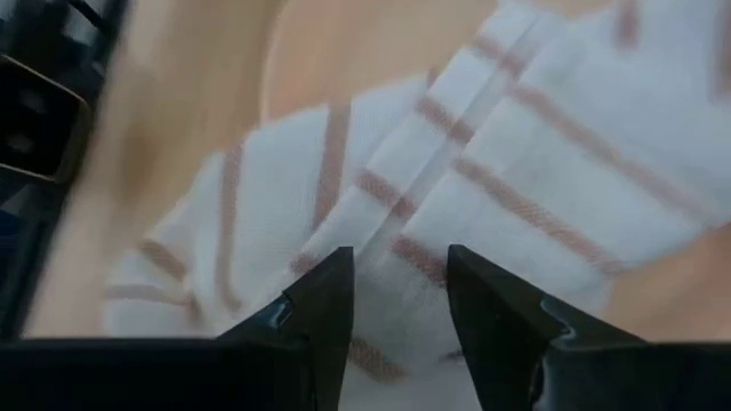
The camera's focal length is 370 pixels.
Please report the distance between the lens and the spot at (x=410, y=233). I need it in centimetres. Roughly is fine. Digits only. 12
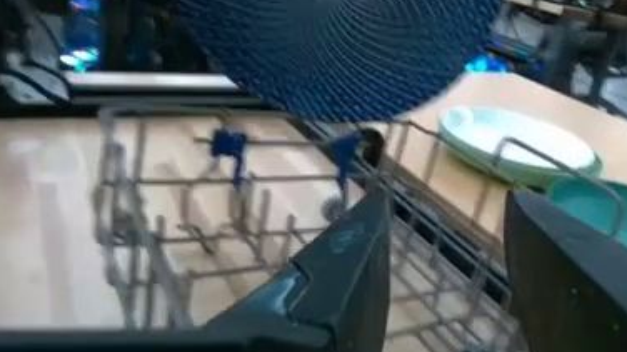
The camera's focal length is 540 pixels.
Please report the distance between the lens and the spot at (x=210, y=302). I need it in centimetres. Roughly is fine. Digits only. 42
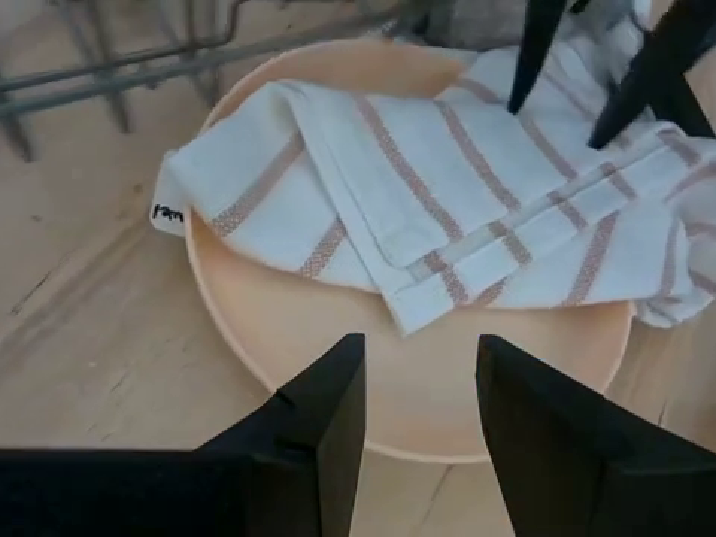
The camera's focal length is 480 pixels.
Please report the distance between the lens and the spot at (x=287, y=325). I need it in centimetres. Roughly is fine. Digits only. 20
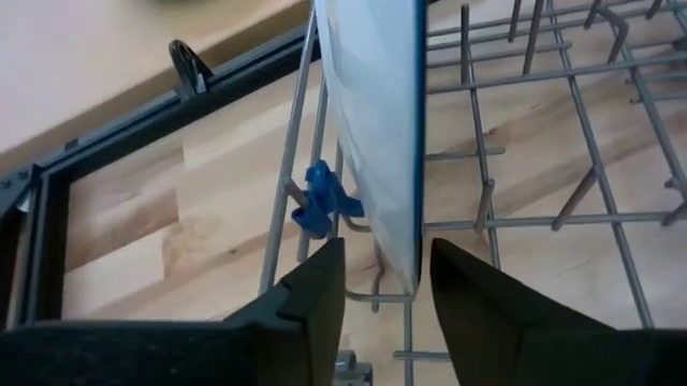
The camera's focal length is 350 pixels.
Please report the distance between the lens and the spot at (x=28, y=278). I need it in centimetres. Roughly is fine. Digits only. 28
